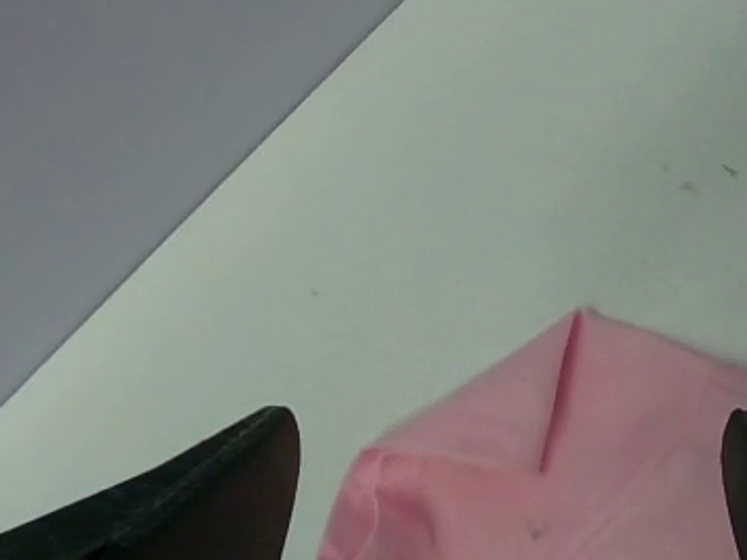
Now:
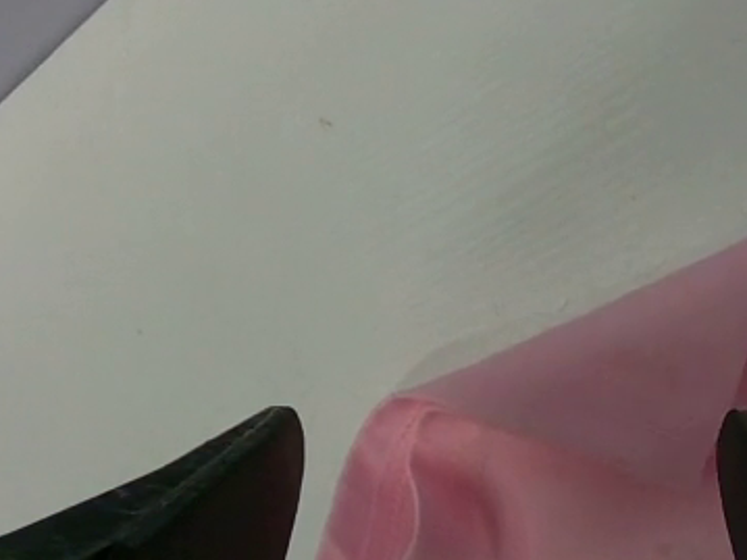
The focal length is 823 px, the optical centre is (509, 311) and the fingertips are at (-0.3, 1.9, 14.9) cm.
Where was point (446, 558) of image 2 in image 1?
[398, 544]
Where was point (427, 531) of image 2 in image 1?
[385, 528]
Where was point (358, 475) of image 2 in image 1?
[343, 506]
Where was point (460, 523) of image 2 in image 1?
[408, 526]
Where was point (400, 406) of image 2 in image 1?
[368, 457]
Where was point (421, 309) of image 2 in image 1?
[378, 397]
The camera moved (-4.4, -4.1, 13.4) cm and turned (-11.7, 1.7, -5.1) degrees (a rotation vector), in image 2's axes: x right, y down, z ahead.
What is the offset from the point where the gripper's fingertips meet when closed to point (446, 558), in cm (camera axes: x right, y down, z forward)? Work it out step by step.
Match in image 1: (398, 544)
Lens distortion: small
Corrected for the turn = (398, 544) rotated by (11.7, -1.7, 5.1) degrees = (365, 360)
Disparity in y = 360 - 558 = -198 px
Pixels from centre = 360 - 311 = 49 px
Depth = (focal length * move down - pixels from centre * move ahead) / disparity = (823 * (-4.1) - 49 * 13.4) / (-198) = (-3374.3 - 656.6) / (-198) = -4030.9 / (-198) = 20.4 cm
Right of the camera = (x - centre x) * depth / focal length = (446 - 509) * 20.4 / 823 = -1.6 cm
Down from the camera = (y - centre y) * depth / focal length = (558 - 311) * 20.4 / 823 = 6.1 cm
Offset = (right, down, depth) - fingertips = (-1.6, 6.1, 20.4) - (-0.3, 1.9, 14.9) = (-1.3, 4.2, 5.5) cm
Between the fingers? no
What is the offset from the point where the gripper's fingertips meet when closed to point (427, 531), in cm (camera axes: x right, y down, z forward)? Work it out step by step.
Match in image 1: (385, 528)
Lens distortion: small
Corrected for the turn = (385, 528) rotated by (11.7, -1.7, 5.1) degrees = (353, 343)
Disparity in y = 343 - 531 = -188 px
Pixels from centre = 343 - 311 = 32 px
Depth = (focal length * move down - pixels from centre * move ahead) / disparity = (823 * (-4.1) - 32 * 13.4) / (-188) = (-3374.3 - 428.8) / (-188) = -3803.1 / (-188) = 20.2 cm
Right of the camera = (x - centre x) * depth / focal length = (427 - 509) * 20.2 / 823 = -2.0 cm
Down from the camera = (y - centre y) * depth / focal length = (531 - 311) * 20.2 / 823 = 5.4 cm
Offset = (right, down, depth) - fingertips = (-2.0, 5.4, 20.2) - (-0.3, 1.9, 14.9) = (-1.7, 3.5, 5.3) cm
Between the fingers? no
